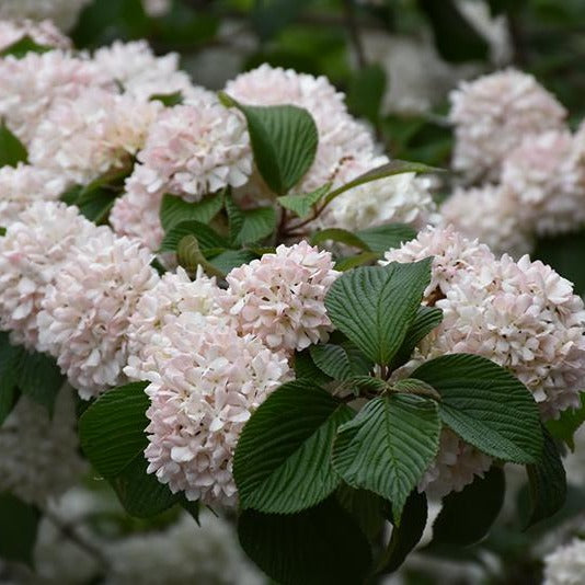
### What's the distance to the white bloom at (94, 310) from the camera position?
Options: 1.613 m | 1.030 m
1.030 m

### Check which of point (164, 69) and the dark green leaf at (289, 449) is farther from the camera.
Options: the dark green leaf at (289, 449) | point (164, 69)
point (164, 69)

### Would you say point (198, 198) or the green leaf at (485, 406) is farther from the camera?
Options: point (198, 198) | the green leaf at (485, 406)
point (198, 198)

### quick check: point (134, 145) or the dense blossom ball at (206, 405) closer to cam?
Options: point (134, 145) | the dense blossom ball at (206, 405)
the dense blossom ball at (206, 405)

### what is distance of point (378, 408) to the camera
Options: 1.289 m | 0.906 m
0.906 m

